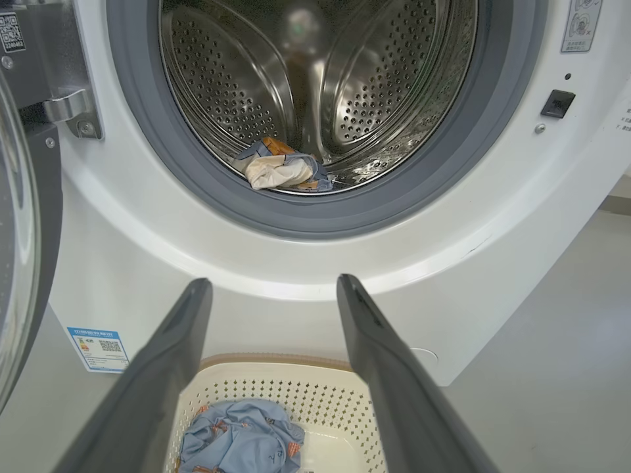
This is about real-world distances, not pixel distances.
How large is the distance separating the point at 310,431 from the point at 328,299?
21.6cm

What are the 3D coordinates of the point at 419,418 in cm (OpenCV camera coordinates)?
(2.0, 3.5, 6.5)

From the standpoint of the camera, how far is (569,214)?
334 millimetres

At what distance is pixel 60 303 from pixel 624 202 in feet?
5.278

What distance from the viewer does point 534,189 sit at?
1.042ft

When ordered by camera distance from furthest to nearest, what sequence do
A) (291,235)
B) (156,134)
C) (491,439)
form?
(491,439) > (291,235) > (156,134)

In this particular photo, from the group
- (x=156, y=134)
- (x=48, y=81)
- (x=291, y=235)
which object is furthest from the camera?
(x=291, y=235)

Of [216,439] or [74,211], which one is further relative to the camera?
[216,439]

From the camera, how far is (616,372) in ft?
2.144

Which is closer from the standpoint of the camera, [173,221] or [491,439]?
[173,221]

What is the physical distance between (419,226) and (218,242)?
8.17 inches

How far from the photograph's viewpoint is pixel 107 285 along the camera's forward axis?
12.78 inches

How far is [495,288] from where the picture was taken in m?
0.393

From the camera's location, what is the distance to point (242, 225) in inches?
12.61

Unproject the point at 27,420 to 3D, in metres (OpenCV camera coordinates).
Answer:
(-0.379, 0.245, 0.383)

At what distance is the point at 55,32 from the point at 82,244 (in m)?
0.183

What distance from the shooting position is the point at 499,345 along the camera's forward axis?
650 mm

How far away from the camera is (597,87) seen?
26.8 centimetres

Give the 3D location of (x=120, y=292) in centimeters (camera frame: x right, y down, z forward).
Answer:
(-21.2, 6.1, 33.3)

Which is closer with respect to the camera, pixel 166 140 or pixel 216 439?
pixel 166 140

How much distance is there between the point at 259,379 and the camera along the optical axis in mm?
407

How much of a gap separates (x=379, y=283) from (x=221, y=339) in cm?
20.8

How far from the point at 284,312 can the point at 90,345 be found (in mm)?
255
